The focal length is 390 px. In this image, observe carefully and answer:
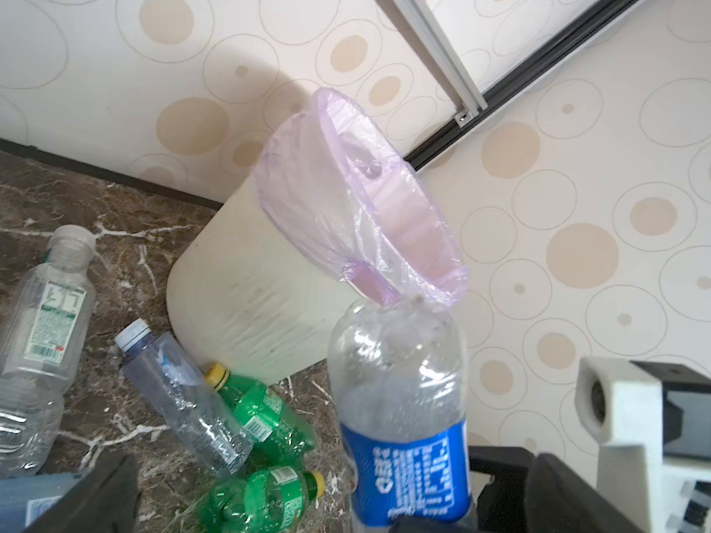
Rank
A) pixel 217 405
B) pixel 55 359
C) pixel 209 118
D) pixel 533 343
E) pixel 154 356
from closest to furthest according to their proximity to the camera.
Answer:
pixel 55 359
pixel 154 356
pixel 217 405
pixel 209 118
pixel 533 343

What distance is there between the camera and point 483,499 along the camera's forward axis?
0.763ft

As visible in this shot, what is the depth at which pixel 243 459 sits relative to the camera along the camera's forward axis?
422 millimetres

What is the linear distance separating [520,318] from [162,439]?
1.982 ft

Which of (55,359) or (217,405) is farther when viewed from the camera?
(217,405)

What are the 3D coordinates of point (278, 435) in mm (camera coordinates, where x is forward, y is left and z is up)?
(475, 94, -189)

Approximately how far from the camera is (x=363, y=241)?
34.5 cm

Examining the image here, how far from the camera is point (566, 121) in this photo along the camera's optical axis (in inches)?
28.56

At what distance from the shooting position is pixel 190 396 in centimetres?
40.3

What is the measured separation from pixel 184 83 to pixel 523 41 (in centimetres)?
58.1

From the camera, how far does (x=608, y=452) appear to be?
190mm

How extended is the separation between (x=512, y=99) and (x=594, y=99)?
0.136m

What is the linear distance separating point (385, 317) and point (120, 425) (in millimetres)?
348

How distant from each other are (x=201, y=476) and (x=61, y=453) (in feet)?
0.466

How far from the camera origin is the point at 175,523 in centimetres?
38.2

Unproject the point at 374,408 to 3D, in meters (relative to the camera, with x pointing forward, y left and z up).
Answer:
(0.168, -0.007, -0.055)

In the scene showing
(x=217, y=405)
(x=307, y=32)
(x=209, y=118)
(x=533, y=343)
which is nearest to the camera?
(x=217, y=405)

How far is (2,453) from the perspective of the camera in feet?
0.862

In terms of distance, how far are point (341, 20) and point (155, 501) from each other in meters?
0.566

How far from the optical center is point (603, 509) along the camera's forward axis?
0.078 metres

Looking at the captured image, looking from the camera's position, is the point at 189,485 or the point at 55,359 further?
the point at 189,485

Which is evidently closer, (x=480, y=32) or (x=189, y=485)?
(x=189, y=485)

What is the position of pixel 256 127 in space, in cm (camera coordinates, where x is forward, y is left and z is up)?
(61.2, 16.0, 21.0)
